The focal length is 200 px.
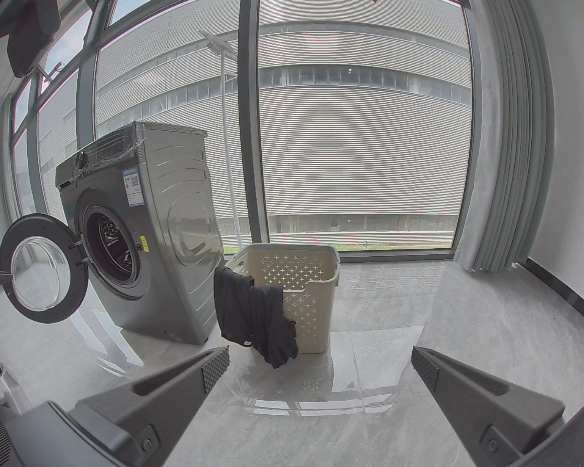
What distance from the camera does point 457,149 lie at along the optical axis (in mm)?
1015

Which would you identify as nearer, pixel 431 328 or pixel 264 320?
pixel 264 320

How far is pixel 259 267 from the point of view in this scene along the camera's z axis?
0.83 meters

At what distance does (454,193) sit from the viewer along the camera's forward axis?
1124 millimetres

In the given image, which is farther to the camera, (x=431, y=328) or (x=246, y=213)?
(x=246, y=213)

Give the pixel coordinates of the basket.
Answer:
[307, 278]

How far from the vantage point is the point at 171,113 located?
107.9cm

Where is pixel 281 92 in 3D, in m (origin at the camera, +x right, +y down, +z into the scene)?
(-0.079, -0.835, 1.035)

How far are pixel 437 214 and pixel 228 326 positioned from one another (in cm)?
147.1

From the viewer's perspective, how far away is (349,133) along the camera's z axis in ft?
3.56

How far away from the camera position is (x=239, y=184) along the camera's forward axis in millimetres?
1210

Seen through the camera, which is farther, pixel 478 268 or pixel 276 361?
pixel 478 268

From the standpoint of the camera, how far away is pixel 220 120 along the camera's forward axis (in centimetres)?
107.9

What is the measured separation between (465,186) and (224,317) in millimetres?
1659

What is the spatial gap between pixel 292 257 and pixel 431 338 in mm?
686

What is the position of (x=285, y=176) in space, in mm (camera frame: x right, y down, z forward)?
(-42, -355, 1220)

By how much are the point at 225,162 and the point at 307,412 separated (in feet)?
4.25

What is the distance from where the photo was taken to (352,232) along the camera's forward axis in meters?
1.31
